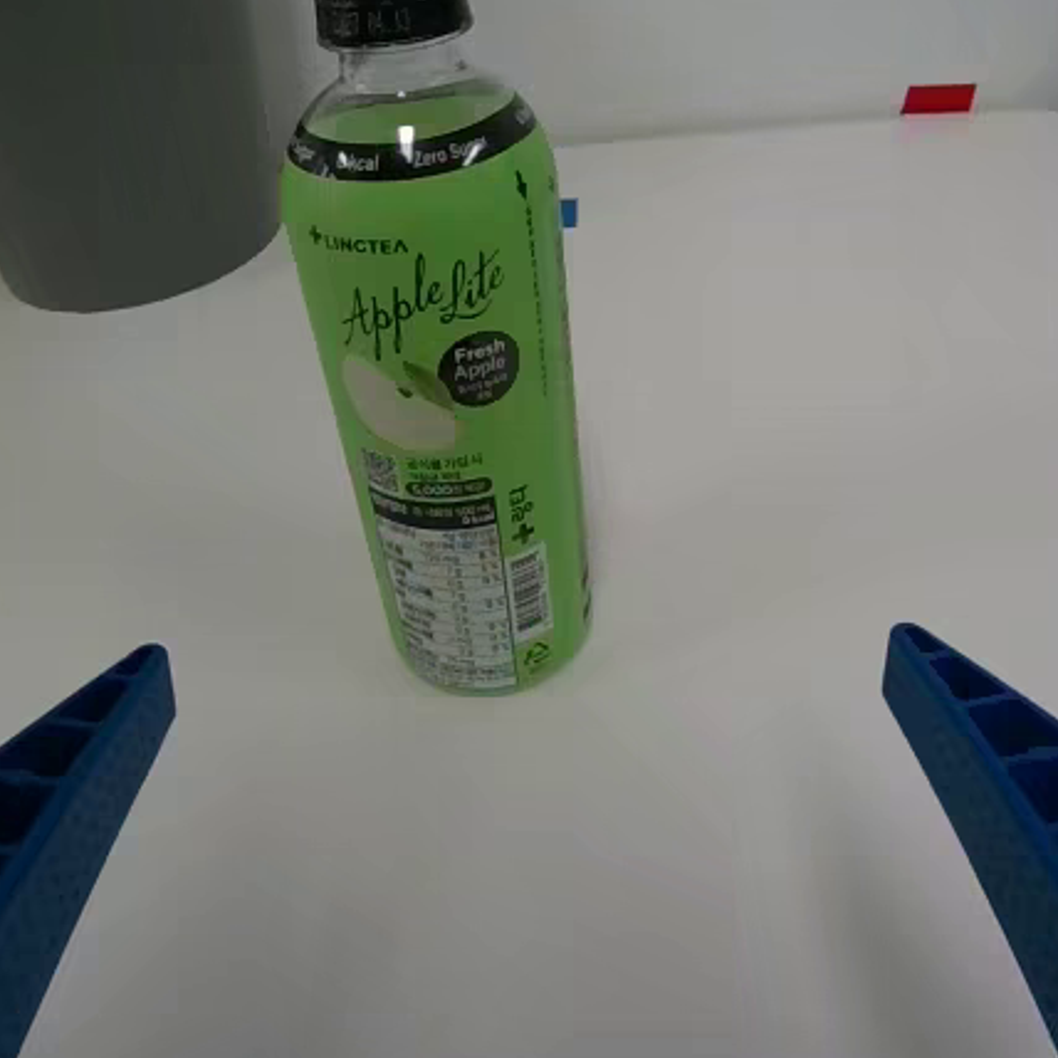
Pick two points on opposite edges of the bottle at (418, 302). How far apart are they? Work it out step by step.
Real span ~ 5.8 cm
Endpoints: (309, 316), (564, 284)
Span in the image = sqrt((564 - 309)**2 + (316 - 284)**2) = 257 px
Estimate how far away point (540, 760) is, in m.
0.262
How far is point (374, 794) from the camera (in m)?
0.257
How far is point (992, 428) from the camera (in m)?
0.358
